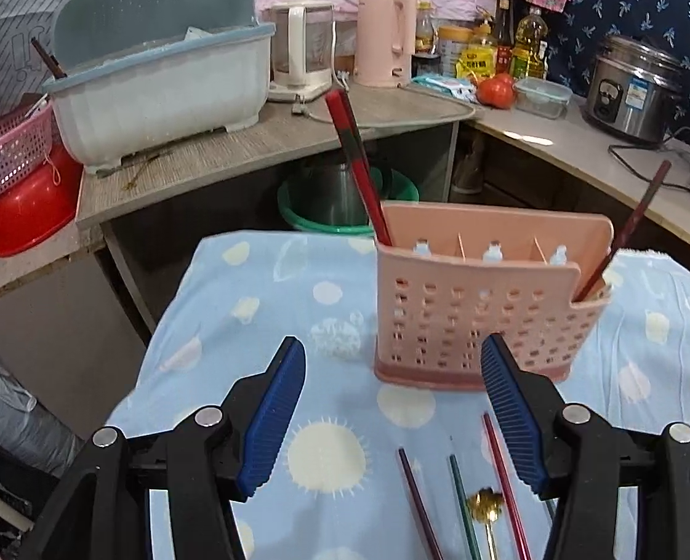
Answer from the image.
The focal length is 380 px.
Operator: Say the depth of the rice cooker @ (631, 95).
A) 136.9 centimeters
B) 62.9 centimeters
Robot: B)
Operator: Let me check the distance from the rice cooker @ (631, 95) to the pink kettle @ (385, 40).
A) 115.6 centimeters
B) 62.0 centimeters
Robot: B)
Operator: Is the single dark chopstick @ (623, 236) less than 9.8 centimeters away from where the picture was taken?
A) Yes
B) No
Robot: B)
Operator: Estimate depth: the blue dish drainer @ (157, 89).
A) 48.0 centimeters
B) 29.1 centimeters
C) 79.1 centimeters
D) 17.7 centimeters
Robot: A)
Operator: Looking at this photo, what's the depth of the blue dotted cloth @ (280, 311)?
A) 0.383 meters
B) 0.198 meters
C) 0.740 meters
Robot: A)
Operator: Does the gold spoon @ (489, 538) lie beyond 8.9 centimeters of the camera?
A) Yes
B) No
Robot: A)
